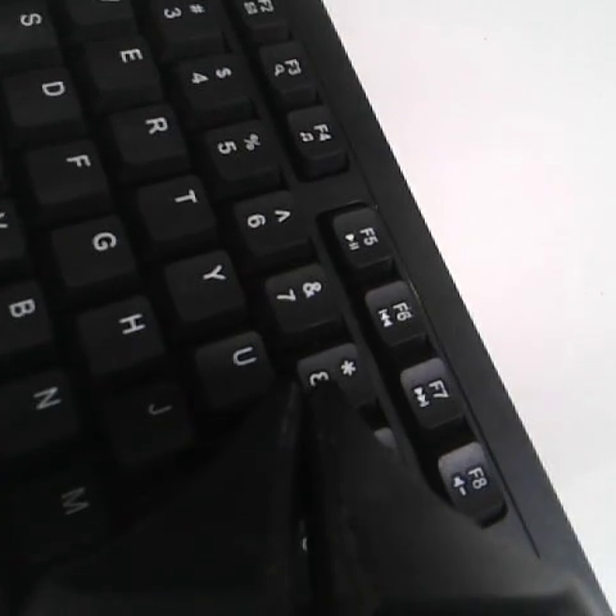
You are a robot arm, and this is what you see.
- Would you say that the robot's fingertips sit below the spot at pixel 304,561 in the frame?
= no
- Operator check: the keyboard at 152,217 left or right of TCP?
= left
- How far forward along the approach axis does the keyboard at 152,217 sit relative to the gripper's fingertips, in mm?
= 33
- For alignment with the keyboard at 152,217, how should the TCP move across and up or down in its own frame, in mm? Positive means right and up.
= [-32, 39]
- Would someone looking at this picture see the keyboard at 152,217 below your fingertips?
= no
